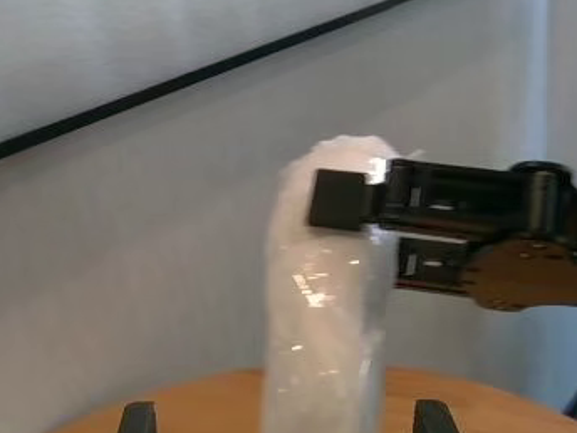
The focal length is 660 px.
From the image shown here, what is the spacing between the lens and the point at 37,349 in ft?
1.775

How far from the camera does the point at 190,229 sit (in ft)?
2.117

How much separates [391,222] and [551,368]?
4.370ft

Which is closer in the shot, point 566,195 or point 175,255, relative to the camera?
point 566,195

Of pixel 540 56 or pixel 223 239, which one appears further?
pixel 540 56

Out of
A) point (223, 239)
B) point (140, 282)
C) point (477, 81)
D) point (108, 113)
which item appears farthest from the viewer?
point (477, 81)

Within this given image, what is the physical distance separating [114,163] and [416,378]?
1.025 feet

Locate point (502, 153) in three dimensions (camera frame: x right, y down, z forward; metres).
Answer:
(0.349, -0.103, 1.107)

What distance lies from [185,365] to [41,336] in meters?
0.168

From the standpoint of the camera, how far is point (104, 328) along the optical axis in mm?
588

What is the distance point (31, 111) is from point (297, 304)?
0.367 metres

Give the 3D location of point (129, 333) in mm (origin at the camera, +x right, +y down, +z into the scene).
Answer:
(-149, 110, 608)

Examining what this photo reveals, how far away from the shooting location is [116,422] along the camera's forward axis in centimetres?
54.6

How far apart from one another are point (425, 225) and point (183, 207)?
456 millimetres

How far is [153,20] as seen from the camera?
1.839ft

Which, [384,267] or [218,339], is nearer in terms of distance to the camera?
[384,267]

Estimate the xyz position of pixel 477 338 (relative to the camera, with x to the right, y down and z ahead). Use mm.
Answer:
(318, 206, 1130)

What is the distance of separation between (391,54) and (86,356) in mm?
525

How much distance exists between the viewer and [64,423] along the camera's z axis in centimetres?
56.8

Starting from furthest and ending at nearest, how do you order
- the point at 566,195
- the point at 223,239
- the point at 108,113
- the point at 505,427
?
the point at 223,239, the point at 108,113, the point at 505,427, the point at 566,195

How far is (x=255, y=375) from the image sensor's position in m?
0.570

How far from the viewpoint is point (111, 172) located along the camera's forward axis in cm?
57.1

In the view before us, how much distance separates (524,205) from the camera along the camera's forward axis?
20.0cm
